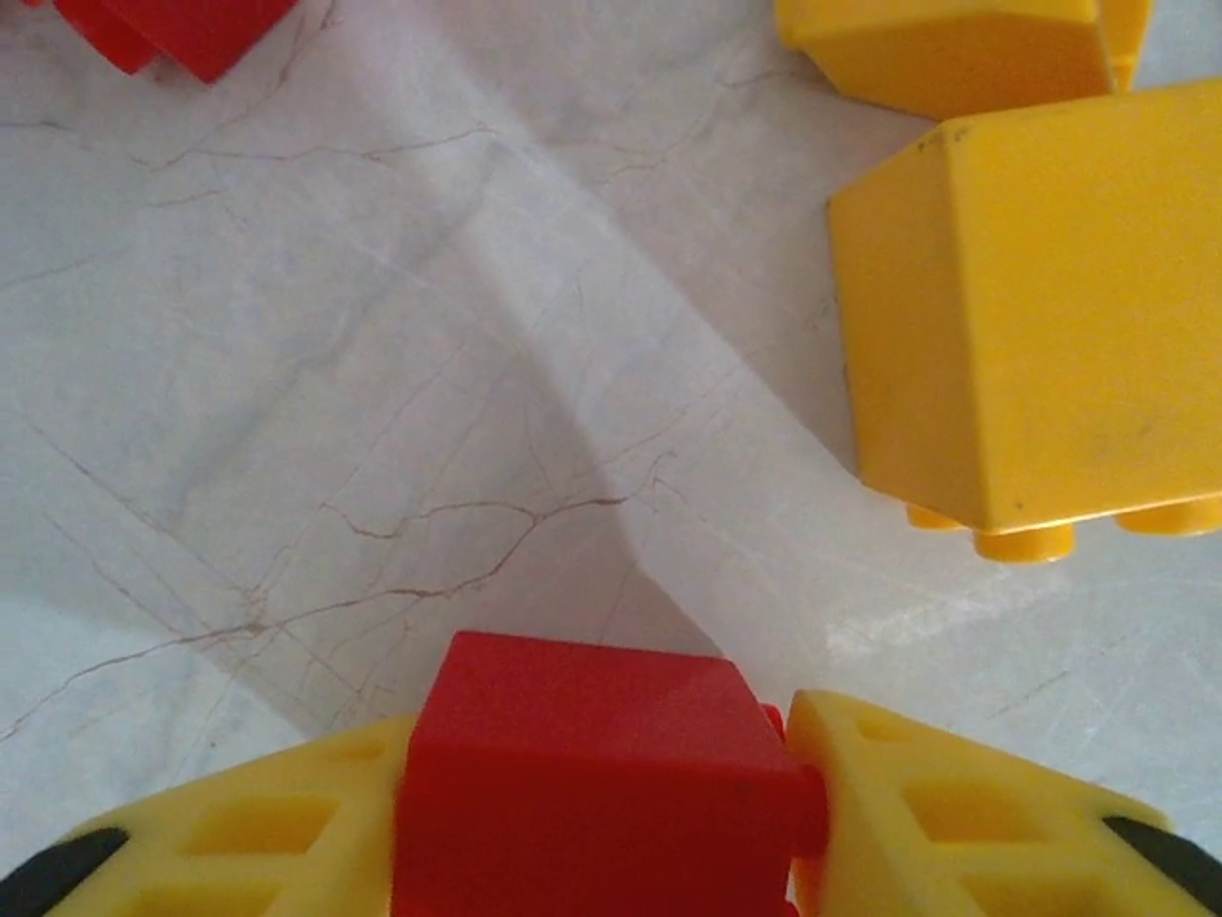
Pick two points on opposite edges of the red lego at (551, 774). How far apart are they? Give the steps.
Real size ≈ 3.8 cm
Endpoints: (405, 774), (802, 774)
Size in the image = 802 - 405 = 397 px
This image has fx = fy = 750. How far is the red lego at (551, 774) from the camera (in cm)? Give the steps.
Distance = focal length * real size / size in the image = 750 * 3.8 / 397 = 7.2 cm
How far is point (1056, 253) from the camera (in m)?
0.067
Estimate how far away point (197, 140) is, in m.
0.092
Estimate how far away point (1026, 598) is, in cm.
10.4
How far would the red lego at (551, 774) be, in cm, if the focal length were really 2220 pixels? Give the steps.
Distance = focal length * real size / size in the image = 2220 * 3.8 / 397 = 21.2 cm
